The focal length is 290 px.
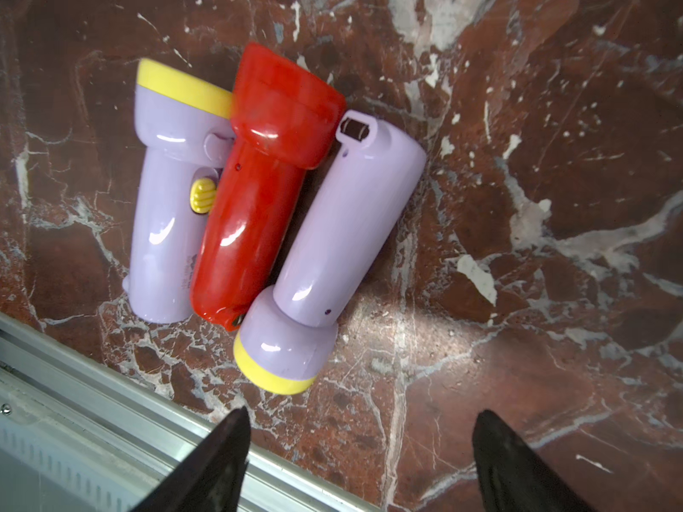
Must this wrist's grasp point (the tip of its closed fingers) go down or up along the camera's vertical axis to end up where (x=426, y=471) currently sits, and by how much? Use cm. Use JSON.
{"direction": "down", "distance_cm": 6.7}

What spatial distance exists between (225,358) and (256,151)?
0.132 m

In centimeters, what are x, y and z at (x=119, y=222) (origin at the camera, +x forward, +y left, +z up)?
(20.3, 14.8, 2.1)

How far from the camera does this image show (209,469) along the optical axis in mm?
72

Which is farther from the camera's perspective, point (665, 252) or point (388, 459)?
point (388, 459)

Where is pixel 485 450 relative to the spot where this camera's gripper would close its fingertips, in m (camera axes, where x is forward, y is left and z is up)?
(-0.012, -0.037, -0.003)

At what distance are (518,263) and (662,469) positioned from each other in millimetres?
115

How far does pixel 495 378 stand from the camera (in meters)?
0.145

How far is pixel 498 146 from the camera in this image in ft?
0.419

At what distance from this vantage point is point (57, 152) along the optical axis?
209 mm

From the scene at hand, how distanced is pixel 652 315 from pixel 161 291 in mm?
237

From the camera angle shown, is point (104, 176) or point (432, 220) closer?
point (432, 220)

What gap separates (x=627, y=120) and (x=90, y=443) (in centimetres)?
40.3

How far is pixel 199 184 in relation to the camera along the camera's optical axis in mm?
143

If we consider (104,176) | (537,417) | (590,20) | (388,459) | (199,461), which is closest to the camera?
(199,461)

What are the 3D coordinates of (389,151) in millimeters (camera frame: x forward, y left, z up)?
(109, -19, 37)

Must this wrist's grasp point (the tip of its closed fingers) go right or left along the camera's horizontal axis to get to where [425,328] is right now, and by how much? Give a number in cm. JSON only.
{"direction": "right", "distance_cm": 3.9}

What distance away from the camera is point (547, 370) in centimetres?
13.7

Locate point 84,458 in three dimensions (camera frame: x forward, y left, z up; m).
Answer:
(0.254, 0.214, -0.159)

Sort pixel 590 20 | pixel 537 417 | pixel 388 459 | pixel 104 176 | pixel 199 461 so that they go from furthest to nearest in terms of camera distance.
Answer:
1. pixel 104 176
2. pixel 388 459
3. pixel 537 417
4. pixel 590 20
5. pixel 199 461

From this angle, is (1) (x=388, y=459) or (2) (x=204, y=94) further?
(1) (x=388, y=459)

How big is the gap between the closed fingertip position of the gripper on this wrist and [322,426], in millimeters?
102

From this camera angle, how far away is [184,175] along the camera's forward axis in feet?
0.458

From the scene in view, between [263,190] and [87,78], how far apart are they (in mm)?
157

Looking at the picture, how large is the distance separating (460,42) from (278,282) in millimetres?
130

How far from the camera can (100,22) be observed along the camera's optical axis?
0.593ft

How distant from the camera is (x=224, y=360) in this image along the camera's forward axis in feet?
0.645
